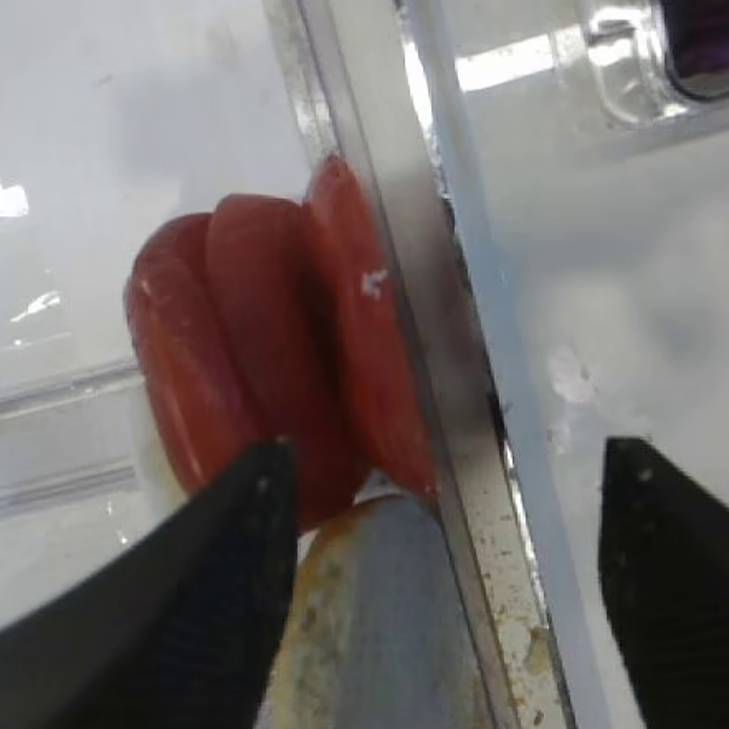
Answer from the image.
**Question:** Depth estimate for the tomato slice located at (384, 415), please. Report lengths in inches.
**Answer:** 7 in, roughly.

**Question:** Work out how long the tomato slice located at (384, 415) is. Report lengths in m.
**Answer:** Maybe 0.07 m.

